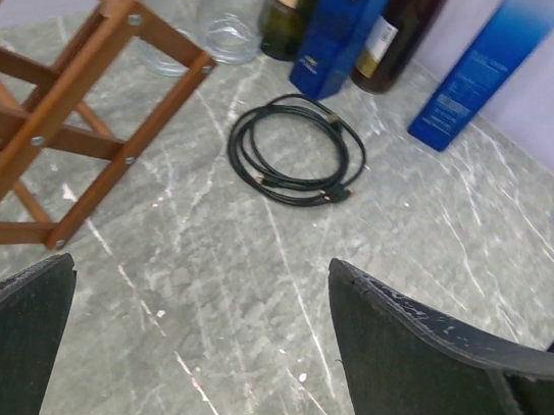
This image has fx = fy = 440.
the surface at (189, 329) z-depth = 39.7 centimeters.
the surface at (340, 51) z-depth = 58.0 centimeters.
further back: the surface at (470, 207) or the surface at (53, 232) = The surface at (470, 207).
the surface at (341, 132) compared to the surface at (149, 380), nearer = The surface at (149, 380).
